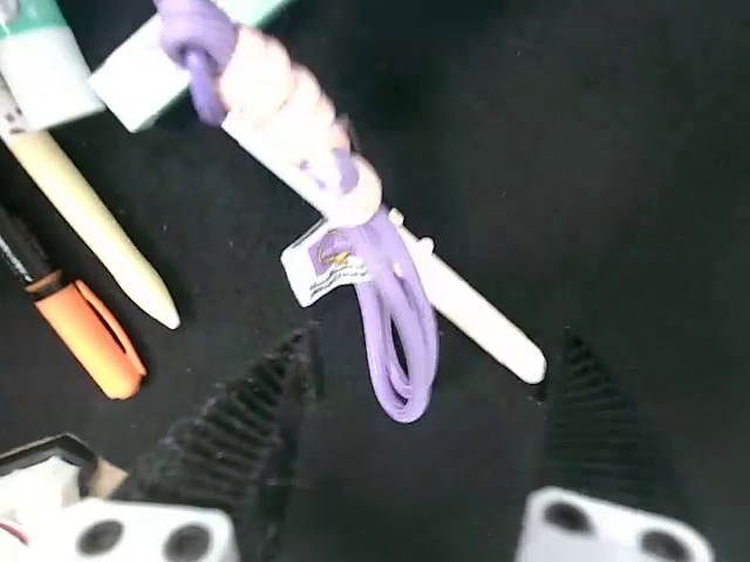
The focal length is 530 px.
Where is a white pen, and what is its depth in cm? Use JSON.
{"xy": [35, 149], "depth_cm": 14.7}
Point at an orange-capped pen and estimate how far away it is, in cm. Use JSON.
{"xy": [76, 315], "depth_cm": 16.7}
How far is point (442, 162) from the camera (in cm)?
16.7
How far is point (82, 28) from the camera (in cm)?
14.7
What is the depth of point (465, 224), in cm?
17.4
